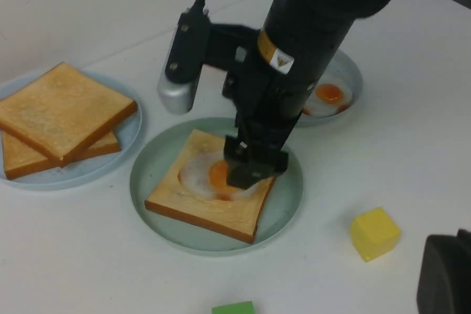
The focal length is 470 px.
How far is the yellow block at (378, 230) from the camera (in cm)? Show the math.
True size ≈ 4.6 cm
Edges: (353, 244), (394, 223)
Size in the image = √((394 − 353)² + (244 − 223)²) = 46 px
Distance from the camera = focal length × true size ÷ size in the image = 470 × 4.6 ÷ 46 = 47.0 cm
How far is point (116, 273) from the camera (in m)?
0.446
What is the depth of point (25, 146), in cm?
51.5
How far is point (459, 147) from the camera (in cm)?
60.7
